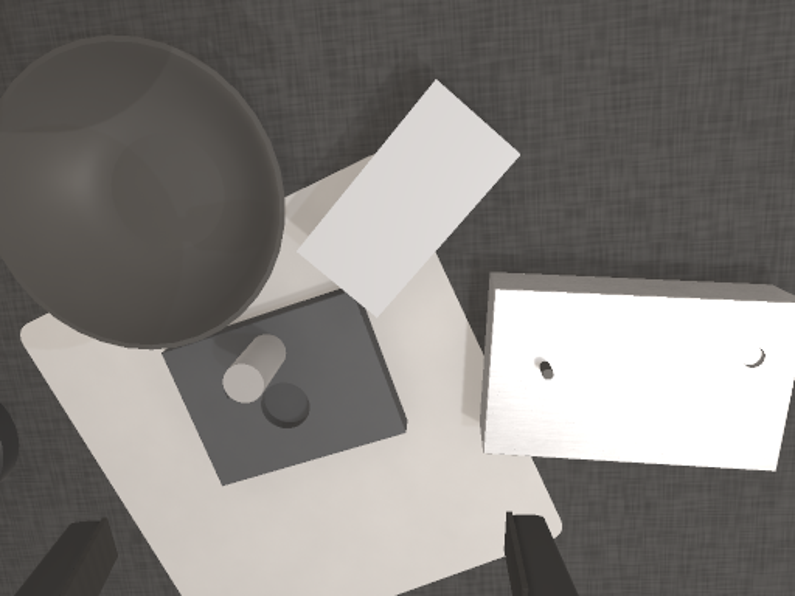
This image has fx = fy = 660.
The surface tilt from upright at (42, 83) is 24 deg.
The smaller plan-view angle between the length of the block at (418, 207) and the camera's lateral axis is 50 deg.
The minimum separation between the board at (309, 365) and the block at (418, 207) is 6 mm.
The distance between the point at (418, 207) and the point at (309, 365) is 130 mm.
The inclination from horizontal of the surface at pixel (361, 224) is 0 deg.
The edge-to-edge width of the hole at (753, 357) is 13 mm.
